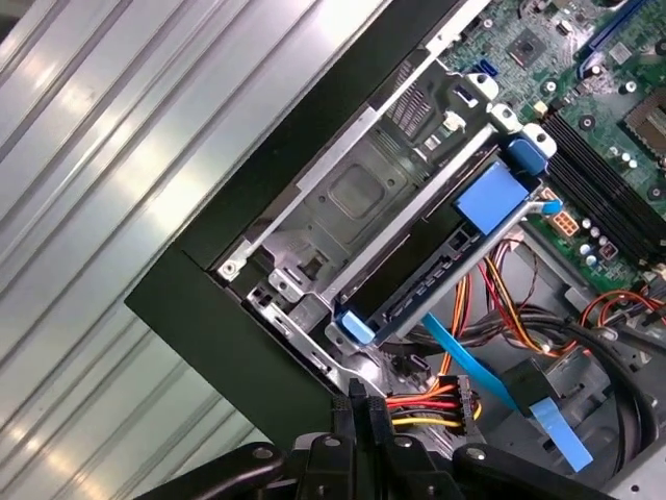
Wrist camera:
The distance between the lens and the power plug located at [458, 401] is 6.9 in.
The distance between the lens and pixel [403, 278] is 7.4 in.
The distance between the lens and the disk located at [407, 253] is 7.4 in.
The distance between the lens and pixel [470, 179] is 7.2 in.
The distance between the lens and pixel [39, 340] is 14.6 in.
